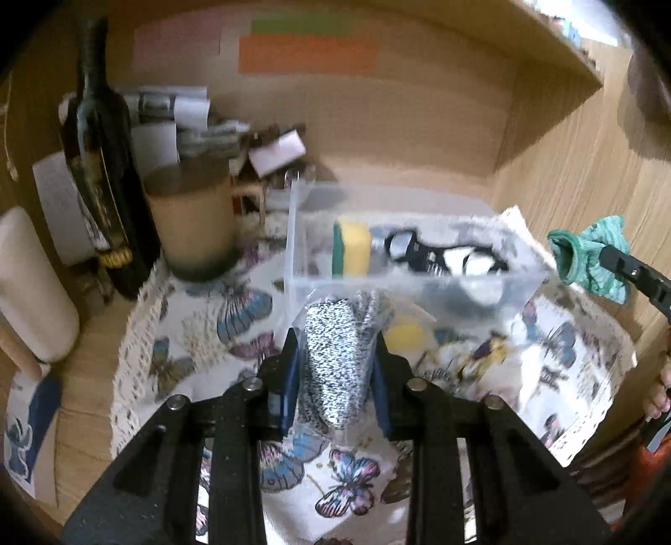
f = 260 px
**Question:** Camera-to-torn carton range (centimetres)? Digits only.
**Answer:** Not in frame.

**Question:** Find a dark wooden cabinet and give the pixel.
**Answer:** No dark wooden cabinet in view.

